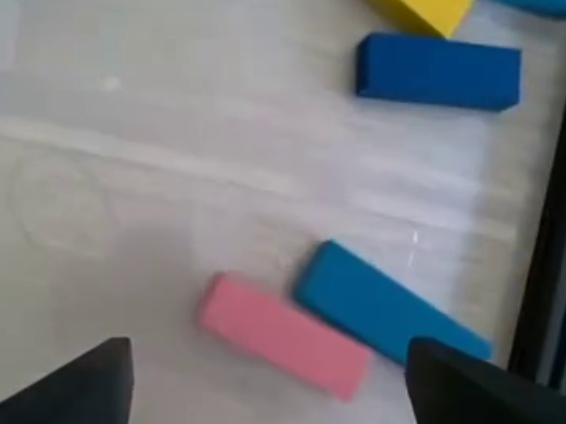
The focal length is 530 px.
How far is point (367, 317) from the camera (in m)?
0.224
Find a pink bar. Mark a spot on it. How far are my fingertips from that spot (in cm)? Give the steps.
Where the fingertips would meet: at (277, 366), depth ≈ 10.9 cm
Pink bar: at (286, 334), depth ≈ 22.1 cm
Forward = object depth - fingertip depth = 22.1 - 10.9 = 11.2 cm
Right of the fingertips ≈ 1.5 cm
Down from the fingertips ≈ 0.6 cm
Straight-line distance = sqrt(forward^2 + right^2 + down^2) = sqrt(11.2^2 + 1.5^2 + 0.6^2) = 11.3 cm
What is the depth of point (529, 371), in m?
0.238
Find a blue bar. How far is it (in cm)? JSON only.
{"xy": [392, 322], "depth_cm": 22.5}
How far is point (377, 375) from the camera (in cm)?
24.0
